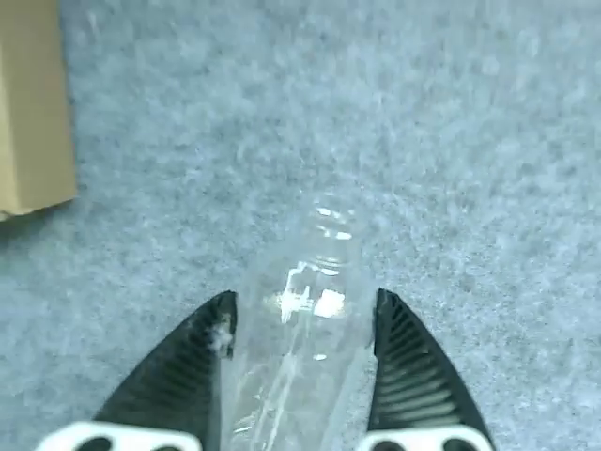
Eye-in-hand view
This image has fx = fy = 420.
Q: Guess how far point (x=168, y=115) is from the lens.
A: It's 15.7 centimetres away.
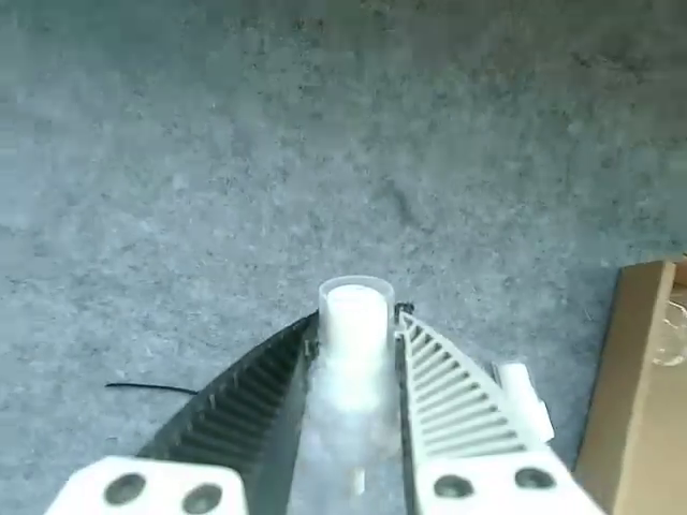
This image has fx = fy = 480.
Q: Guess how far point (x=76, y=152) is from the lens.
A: It's 27.2 centimetres away.
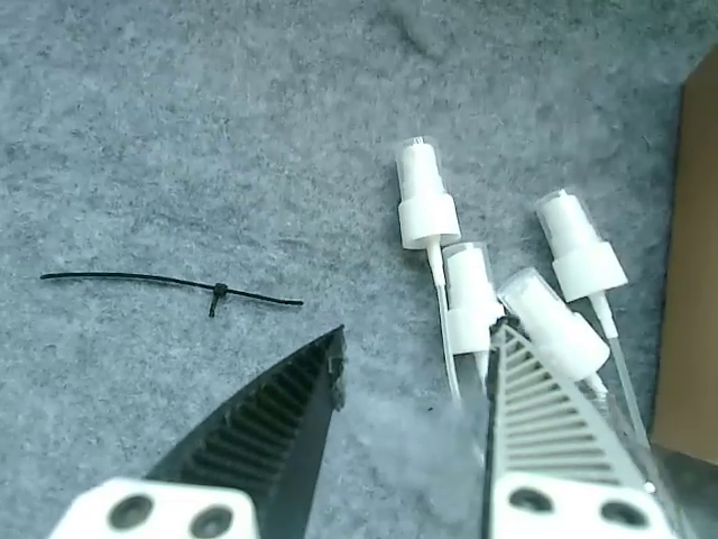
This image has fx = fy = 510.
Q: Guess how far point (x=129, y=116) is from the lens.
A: It's 22.7 centimetres away.
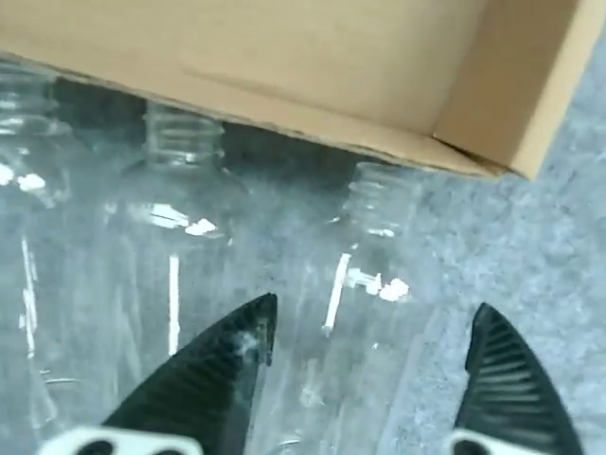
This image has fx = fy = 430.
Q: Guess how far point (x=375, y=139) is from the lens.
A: It's 9.4 centimetres away.
